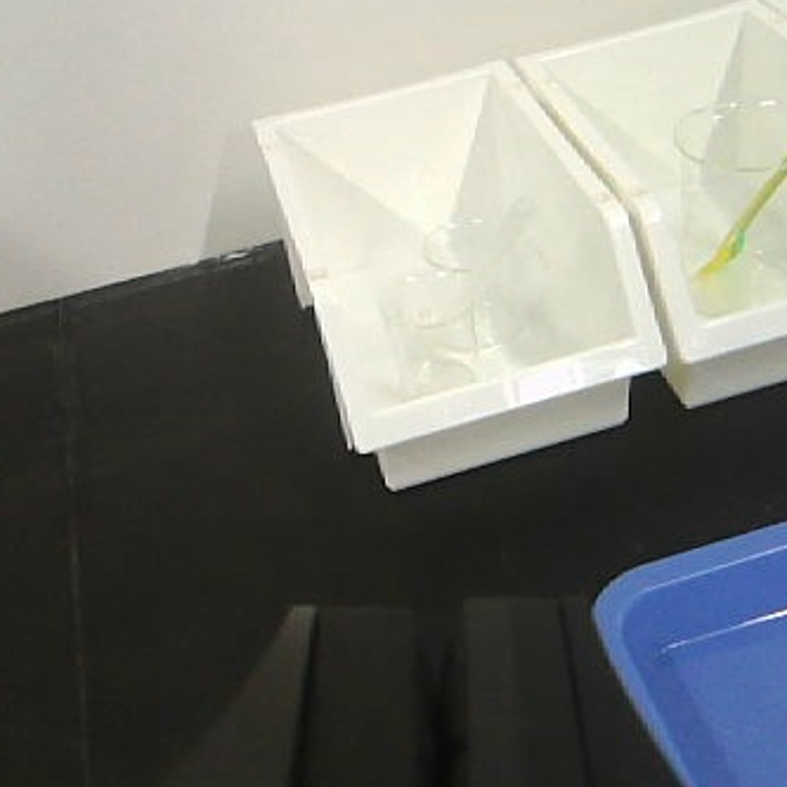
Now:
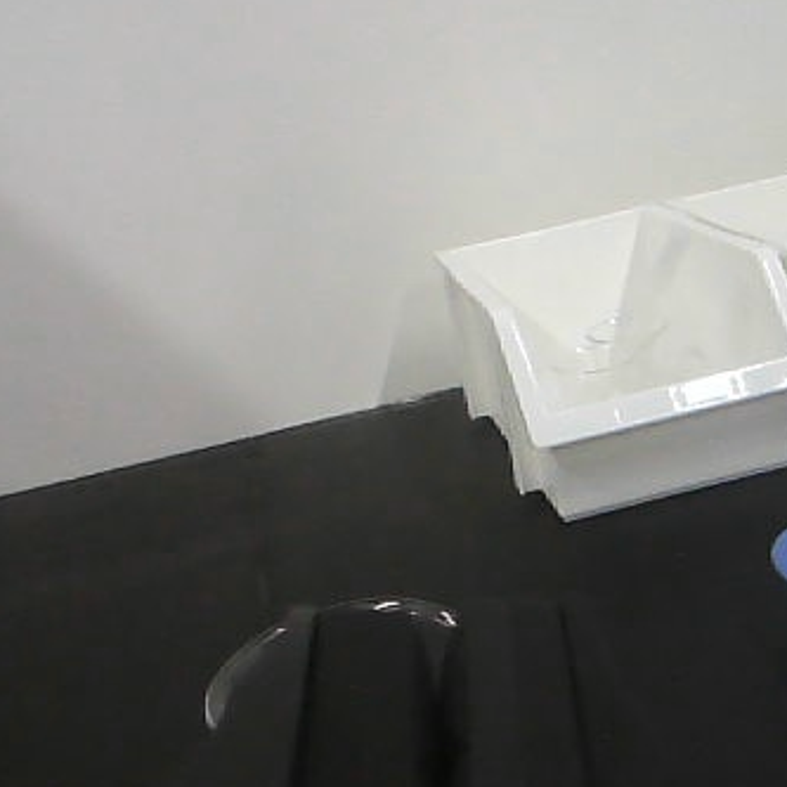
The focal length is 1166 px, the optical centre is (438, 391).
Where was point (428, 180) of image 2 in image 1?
[246, 17]
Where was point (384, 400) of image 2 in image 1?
[207, 253]
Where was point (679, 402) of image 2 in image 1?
[512, 397]
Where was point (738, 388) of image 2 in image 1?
[574, 378]
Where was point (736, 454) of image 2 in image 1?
[568, 423]
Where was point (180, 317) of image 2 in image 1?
out of view
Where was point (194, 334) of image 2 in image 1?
out of view
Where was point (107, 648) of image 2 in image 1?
out of view
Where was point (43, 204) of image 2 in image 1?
out of view
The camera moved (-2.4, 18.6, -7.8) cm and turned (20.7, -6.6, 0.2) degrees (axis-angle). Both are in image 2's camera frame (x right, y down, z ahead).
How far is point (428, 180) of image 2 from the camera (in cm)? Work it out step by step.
In image 1: (246, 17)
Lens distortion: small
Corrected for the turn = (246, 17) rotated by (-20.7, 6.6, -0.2) degrees = (389, 453)
Parallax in y = 453 − 180 = 273 px
Pixels from centre = 453 − 391 = 62 px
Depth = (focal length × move down − pixels from centre × move ahead) / parallax = (1166 × 18.6 − 62 × (-7.8)) / 273 = (21687.6 − (-483.6)) / 273 = 22171.2 / 273 = 81.2 cm
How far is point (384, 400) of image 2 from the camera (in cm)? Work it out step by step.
In image 1: (207, 253)
Lens distortion: small
Corrected for the turn = (207, 253) rotated by (-20.7, 6.6, -0.2) degrees = (342, 680)
Parallax in y = 680 − 400 = 280 px
Pixels from centre = 680 − 391 = 289 px
Depth = (focal length × move down − pixels from centre × move ahead) / parallax = (1166 × 18.6 − 289 × (-7.8)) / 280 = (21687.6 − (-2254.2)) / 280 = 23941.8 / 280 = 85.5 cm
